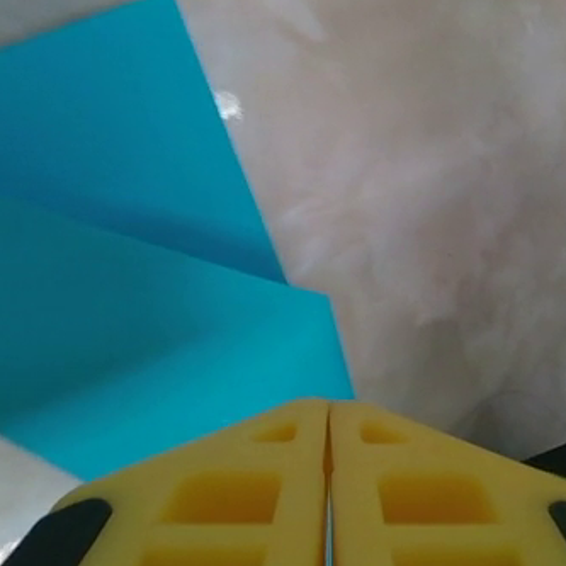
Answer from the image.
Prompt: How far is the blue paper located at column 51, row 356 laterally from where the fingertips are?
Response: left by 0.045 m

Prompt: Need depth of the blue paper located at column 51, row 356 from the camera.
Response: about 0.106 m

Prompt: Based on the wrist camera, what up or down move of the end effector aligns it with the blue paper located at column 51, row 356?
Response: up by 0.001 m

